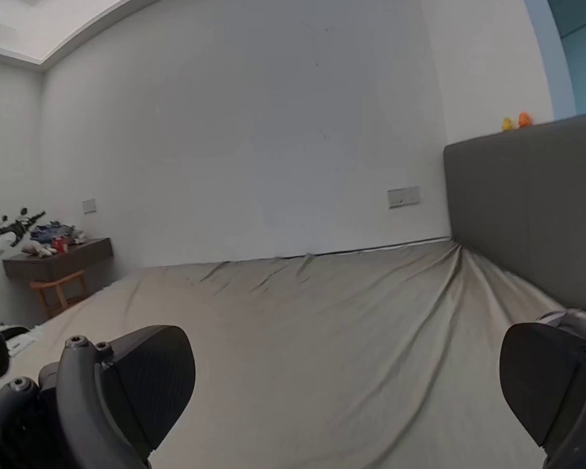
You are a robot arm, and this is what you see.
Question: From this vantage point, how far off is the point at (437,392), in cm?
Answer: 42.9 centimeters.

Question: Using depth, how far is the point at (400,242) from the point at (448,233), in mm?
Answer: 287 millimeters.

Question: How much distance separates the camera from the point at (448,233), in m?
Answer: 1.353 meters.

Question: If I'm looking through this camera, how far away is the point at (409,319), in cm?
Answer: 70.6 centimeters.

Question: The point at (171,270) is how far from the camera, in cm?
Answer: 159.0 centimeters.

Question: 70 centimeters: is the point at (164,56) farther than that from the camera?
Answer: Yes.

